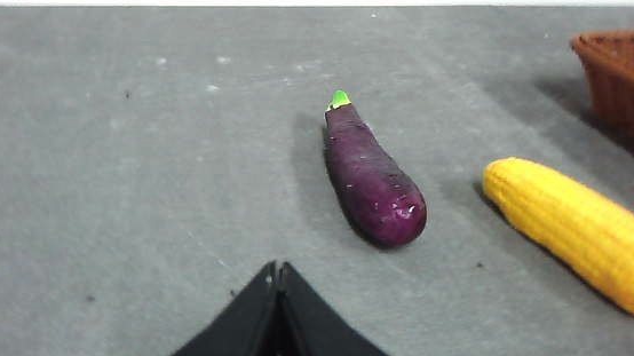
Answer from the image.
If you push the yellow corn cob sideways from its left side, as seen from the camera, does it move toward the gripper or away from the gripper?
Away from the gripper.
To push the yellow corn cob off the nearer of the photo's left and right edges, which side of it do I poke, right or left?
Left.
